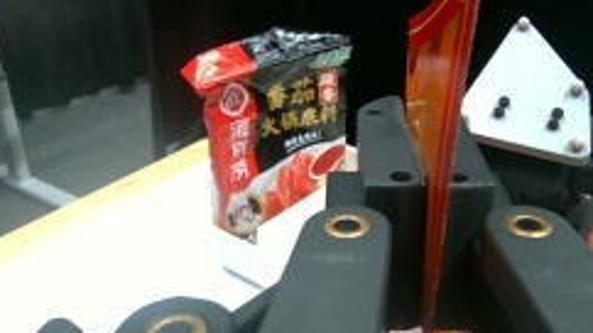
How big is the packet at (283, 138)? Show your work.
Physical span ≈ 15.0 cm
Edge pixels: (261, 36), (296, 198)
Span in the image = √((296 - 261)² + (198 - 36)²) = 166 px
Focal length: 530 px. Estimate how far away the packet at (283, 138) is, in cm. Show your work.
Depth = focal length × physical span / span in the image = 530 × 15.0 / 166 = 47.9 cm
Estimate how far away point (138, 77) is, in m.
2.745
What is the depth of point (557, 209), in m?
0.233
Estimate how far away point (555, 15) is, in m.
0.911
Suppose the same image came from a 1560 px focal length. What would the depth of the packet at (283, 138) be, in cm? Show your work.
Depth = focal length × physical span / span in the image = 1560 × 15.0 / 166 = 141.0 cm
